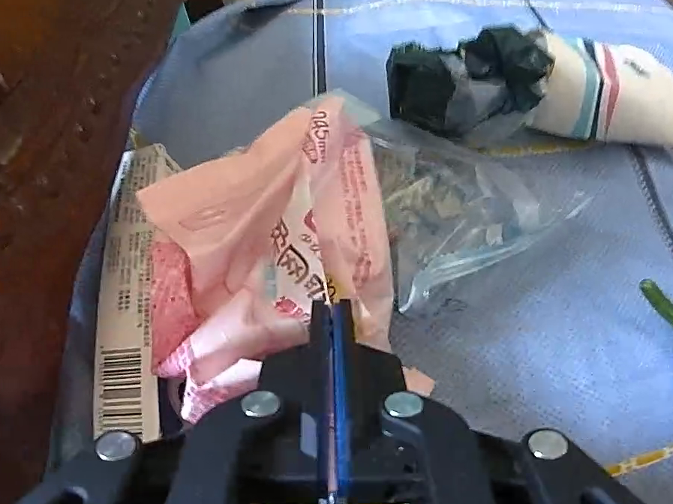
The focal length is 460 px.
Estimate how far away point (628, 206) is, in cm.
18.6
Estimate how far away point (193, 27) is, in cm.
26.4
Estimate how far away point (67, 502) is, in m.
0.050
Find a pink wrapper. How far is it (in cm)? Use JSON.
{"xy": [277, 226], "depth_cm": 13.1}
